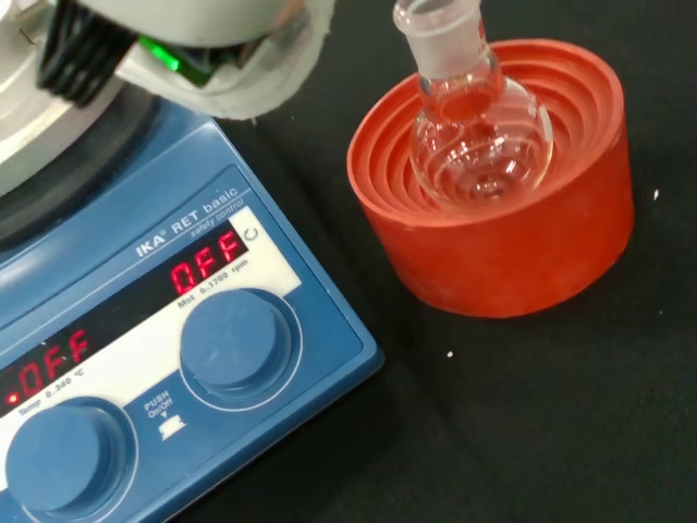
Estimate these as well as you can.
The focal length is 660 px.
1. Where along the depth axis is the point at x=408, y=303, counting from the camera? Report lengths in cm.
About 25.0 cm.
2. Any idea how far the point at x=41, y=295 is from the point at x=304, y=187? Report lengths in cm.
About 12.7 cm.
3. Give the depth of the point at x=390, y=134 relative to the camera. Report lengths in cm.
About 25.7 cm.
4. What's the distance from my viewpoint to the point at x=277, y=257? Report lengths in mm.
About 228 mm.
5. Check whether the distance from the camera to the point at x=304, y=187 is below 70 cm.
Yep.
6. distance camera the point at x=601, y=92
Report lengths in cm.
About 22.1 cm.
